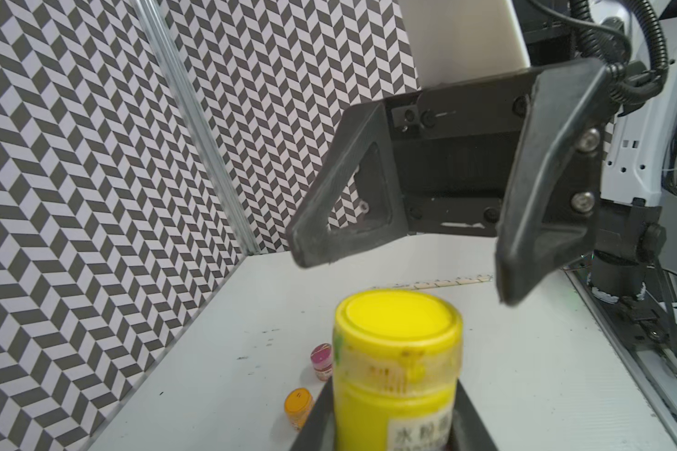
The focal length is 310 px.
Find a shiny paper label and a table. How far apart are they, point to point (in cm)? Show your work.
Shiny paper label: at (422, 435), depth: about 7.1 cm
Table: at (528, 365), depth: about 38.8 cm
Offset in the image plane: about 22.4 cm
Depth offset = 38.8 - 7.1 = 31.7 cm
Distance = sqrt(offset in the image plane^2 + depth offset^2) = sqrt(22.4^2 + 31.7^2) = 38.8 cm
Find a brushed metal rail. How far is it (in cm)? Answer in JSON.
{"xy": [175, 69], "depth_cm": 64.9}
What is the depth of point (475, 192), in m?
0.15
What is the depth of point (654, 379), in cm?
34.3
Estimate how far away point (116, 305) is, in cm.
49.2
